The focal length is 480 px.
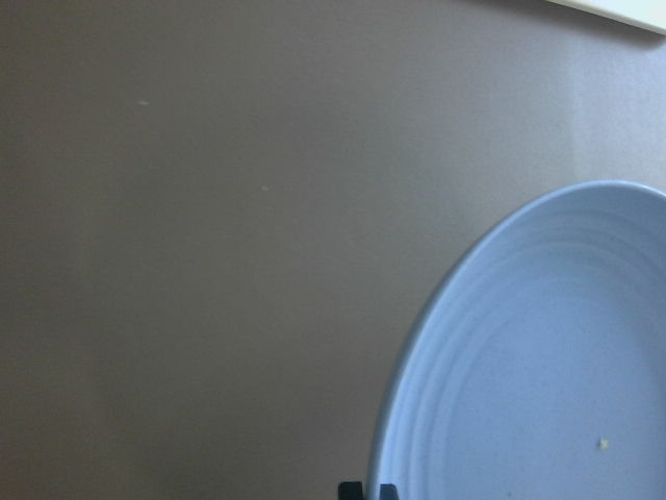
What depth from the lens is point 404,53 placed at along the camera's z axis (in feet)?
0.973

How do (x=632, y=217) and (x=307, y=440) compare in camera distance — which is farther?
(x=307, y=440)

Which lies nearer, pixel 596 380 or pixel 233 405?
pixel 596 380

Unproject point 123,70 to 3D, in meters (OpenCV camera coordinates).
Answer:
(-0.100, -0.087, 0.230)

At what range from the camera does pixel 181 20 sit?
242mm

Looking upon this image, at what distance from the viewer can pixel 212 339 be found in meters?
0.243

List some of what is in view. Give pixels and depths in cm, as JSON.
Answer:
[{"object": "plate", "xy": [540, 365], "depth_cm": 20.7}]

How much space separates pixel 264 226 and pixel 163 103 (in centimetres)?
7.8

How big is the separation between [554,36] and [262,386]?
12.45 inches

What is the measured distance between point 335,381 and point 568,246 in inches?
5.47

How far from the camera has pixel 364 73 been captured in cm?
28.5

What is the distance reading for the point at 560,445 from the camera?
0.211m

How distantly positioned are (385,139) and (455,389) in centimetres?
15.7

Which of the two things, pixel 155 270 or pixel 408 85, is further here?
pixel 408 85

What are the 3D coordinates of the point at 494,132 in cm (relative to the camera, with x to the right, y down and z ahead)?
(10.8, -8.0, 32.4)

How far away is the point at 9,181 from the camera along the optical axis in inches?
8.23

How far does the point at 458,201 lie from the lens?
1.014 feet

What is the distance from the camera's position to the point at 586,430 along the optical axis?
21.7 cm
